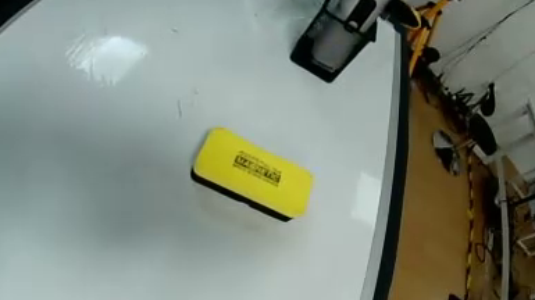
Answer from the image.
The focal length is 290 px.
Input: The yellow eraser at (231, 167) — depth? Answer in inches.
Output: It's about 10.0 in away.
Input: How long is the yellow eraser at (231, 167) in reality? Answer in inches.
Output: Probably 4.2 in.
